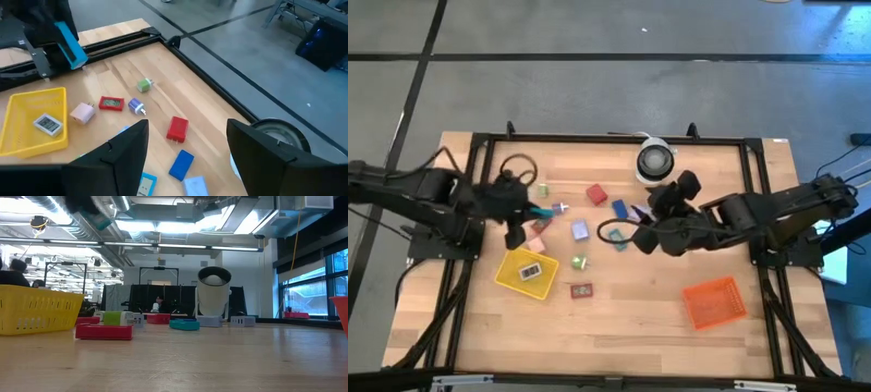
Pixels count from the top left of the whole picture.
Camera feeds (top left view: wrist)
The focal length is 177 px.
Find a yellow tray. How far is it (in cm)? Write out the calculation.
Position in the image: (32, 118)
Edge pixels: (33, 91), (34, 156)
Size in the image = sqrt((34 - 33)**2 + (156 - 91)**2) = 65 px
Real size ~ 15.2 cm
Distance from the camera = focal length * real size / size in the image = 177 * 15.2 / 65 = 41.4 cm
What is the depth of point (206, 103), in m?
0.55
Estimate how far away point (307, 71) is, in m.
2.24
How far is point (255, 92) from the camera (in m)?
1.86
